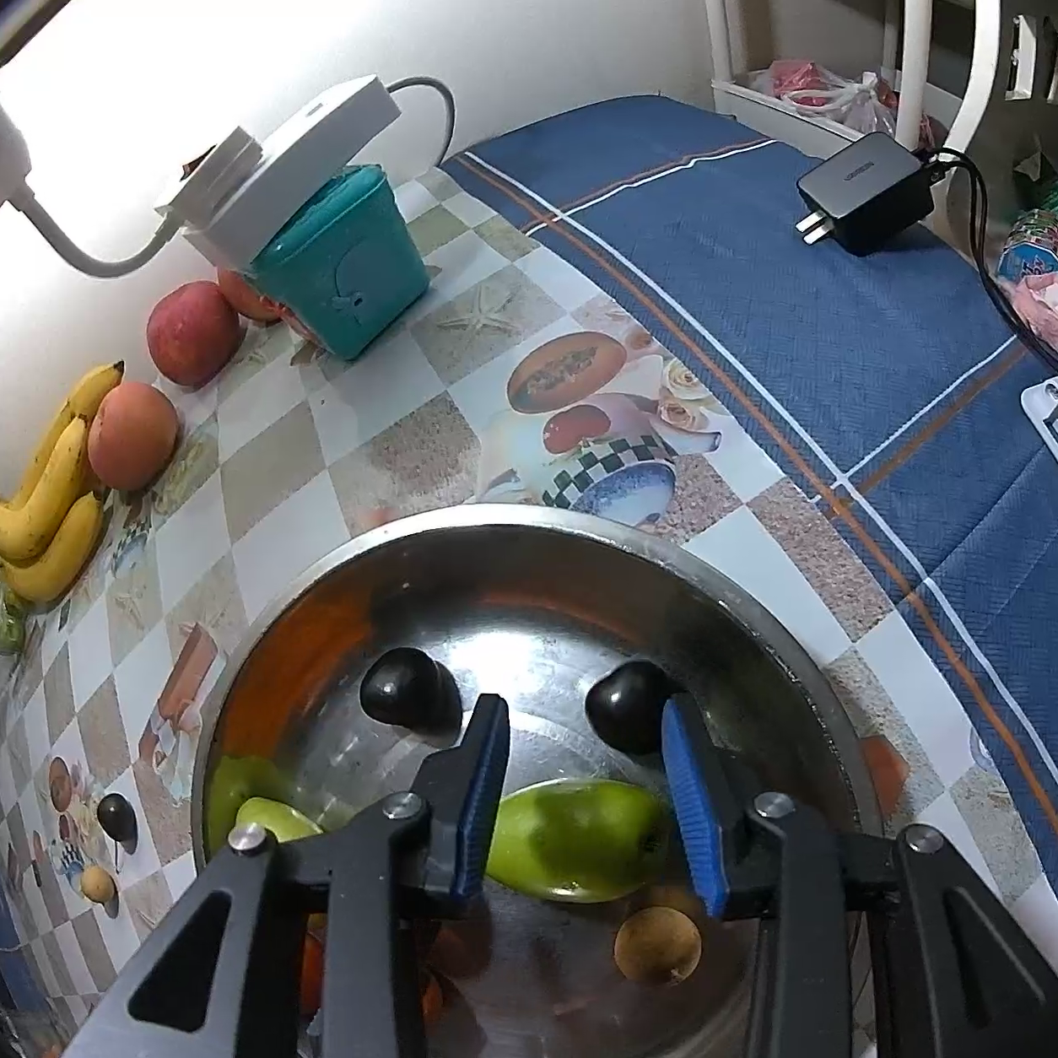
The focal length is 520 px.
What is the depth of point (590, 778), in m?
0.16
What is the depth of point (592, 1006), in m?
0.13
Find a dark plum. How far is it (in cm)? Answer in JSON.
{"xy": [627, 704], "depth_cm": 14.2}
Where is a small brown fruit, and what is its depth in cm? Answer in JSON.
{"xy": [656, 947], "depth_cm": 11.6}
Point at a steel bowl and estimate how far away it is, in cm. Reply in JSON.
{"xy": [697, 623], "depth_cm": 14.3}
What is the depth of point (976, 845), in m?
0.12
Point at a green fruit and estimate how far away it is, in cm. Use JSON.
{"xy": [576, 837], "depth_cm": 11.9}
